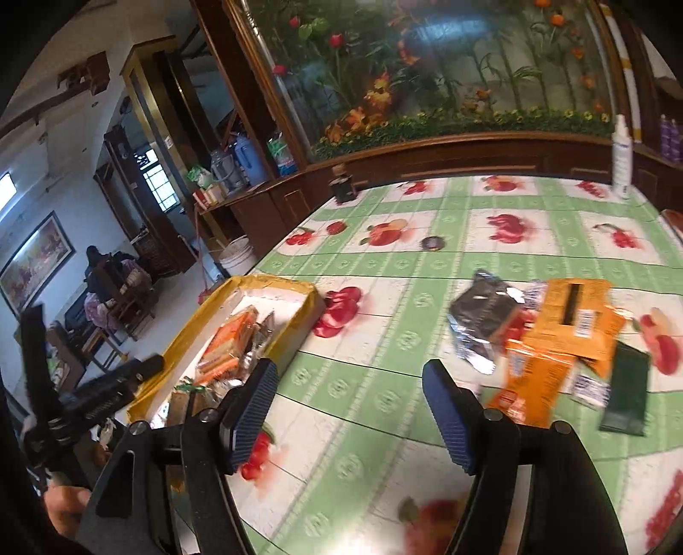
### Say the depth of the orange cracker pack seen at 226,342.
Approximately 25.2 centimetres.

### Which has more distance from the camera: the silver-black pack seen at 483,320 or the yellow-rimmed box seen at 282,284?
The yellow-rimmed box.

### Which one is more in the foreground, the spot at pixel 247,80 or the small dark jar seen at 344,186?
The small dark jar seen at 344,186.

### Give the depth of the spot at pixel 493,204 relative to the camera.
Approximately 39.8 centimetres.

### From where this photo was taken, how far away is the spot at pixel 305,79?
Approximately 105.0 centimetres.

